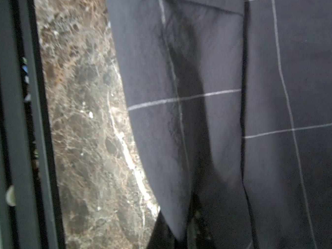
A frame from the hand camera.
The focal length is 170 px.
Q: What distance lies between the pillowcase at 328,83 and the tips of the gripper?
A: 0.124 meters
